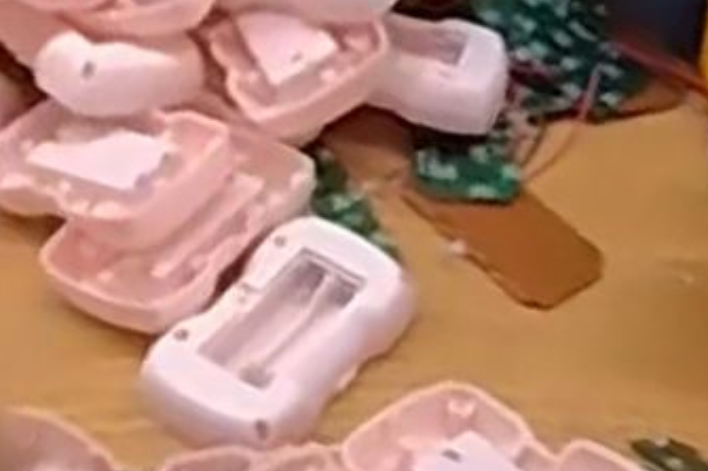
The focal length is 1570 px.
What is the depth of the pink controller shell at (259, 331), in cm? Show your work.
Endpoints: (182, 436), (375, 245)
True size: about 8.4 cm
Size in pixels = sqrt((375 - 182)^2 + (436 - 245)^2) = 272 px
Distance from the camera = focal length * true size / size in pixels = 1570 * 8.4 / 272 = 48.5 cm
